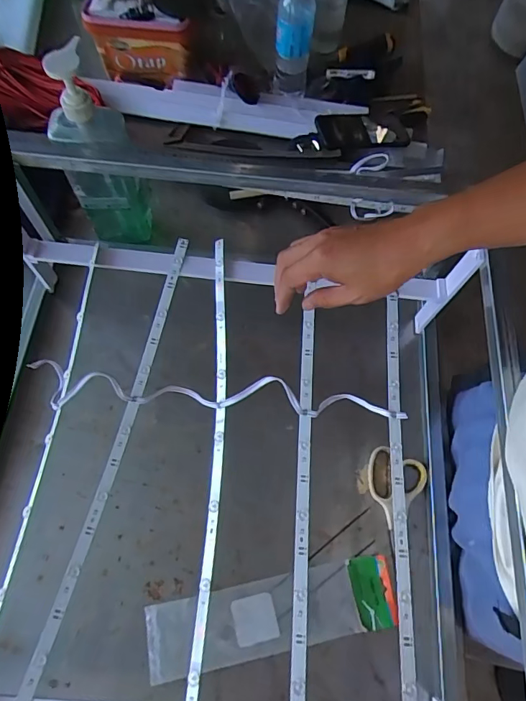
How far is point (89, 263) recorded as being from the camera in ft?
1.89

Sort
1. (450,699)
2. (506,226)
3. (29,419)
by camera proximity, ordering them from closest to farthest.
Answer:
(506,226) → (450,699) → (29,419)

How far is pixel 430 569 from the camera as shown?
56.3 centimetres

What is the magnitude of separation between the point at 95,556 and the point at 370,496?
356mm

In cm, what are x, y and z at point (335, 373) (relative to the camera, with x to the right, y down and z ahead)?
(12.1, 3.9, 74.3)

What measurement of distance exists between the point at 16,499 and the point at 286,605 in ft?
1.19

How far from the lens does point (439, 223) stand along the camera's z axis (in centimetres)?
37.4

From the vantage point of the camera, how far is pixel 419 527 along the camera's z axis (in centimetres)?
57.7

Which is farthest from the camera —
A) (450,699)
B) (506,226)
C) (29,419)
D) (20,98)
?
(20,98)

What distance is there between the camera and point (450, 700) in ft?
1.64

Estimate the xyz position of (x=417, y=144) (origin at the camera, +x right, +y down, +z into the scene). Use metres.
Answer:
(0.273, -0.366, 0.782)

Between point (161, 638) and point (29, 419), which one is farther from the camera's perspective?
point (29, 419)

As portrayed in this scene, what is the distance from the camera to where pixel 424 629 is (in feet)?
1.78

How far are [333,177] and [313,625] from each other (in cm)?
53.0

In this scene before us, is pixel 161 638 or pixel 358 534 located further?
pixel 358 534

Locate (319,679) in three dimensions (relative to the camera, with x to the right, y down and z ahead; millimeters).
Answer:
(65, 381, 512)

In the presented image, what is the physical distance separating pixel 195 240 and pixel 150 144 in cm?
23.6

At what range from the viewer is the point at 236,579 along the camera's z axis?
0.54 metres

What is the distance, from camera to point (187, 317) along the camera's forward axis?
2.189 feet

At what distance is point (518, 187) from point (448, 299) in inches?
9.23

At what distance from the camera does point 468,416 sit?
1.815ft

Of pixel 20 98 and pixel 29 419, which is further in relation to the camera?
pixel 20 98

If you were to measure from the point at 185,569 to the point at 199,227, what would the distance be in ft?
1.67
